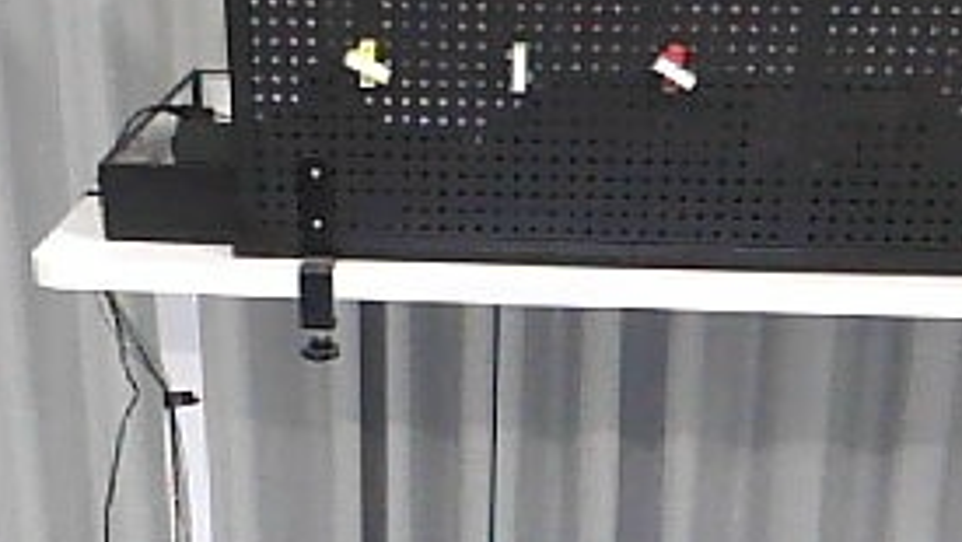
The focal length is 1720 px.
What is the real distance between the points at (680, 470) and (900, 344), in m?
0.322
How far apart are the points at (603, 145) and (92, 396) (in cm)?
114.9
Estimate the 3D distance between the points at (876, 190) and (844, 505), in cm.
91.8
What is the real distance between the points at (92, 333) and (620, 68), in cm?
114.9
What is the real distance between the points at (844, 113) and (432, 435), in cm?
99.3
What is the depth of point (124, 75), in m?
2.157
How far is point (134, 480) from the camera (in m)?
2.350
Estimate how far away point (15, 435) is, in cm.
242.0
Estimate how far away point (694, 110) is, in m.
1.418
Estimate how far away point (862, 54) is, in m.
1.395
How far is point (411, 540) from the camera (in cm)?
237.1
